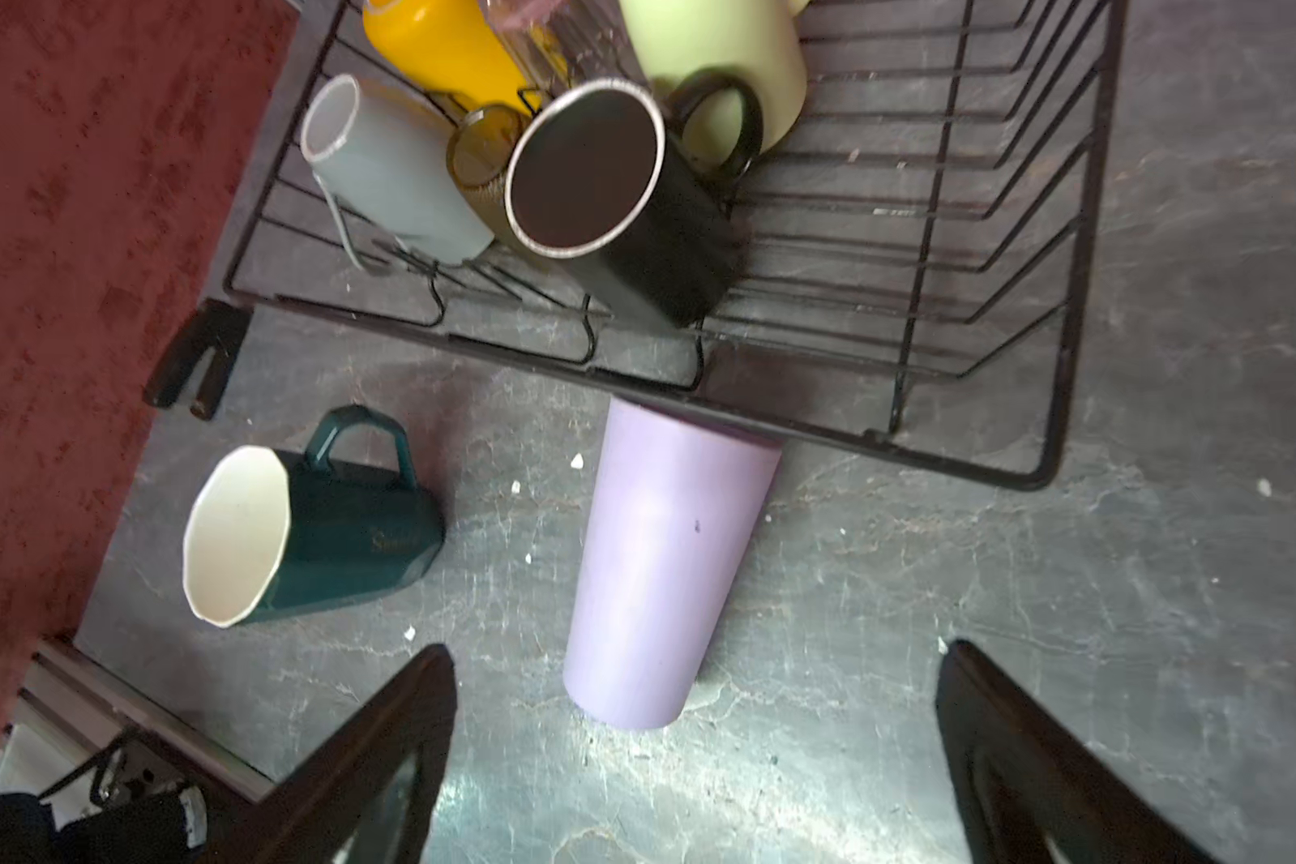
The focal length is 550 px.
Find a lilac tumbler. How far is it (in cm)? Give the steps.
Pixel: (684, 476)
Opposite edges: (584, 554), (728, 592)
Apparent size = sqrt((728 - 584)**2 + (592 - 554)**2) = 149 px
Physical size ~ 6.8 cm
Distance = focal length * physical size / apparent size = 550 * 6.8 / 149 = 25.1 cm
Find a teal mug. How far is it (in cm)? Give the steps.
Pixel: (305, 531)
Opposite edges: (271, 449), (335, 607)
Apparent size = sqrt((335 - 271)**2 + (607 - 449)**2) = 170 px
Physical size ~ 8.8 cm
Distance = focal length * physical size / apparent size = 550 * 8.8 / 170 = 28.5 cm
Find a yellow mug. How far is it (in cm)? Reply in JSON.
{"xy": [706, 4], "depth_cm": 23.8}
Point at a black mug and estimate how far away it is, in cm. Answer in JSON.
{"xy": [613, 207], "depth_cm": 22.4}
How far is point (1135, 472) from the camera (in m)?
0.236
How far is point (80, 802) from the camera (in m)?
0.447
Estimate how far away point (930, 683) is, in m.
0.245
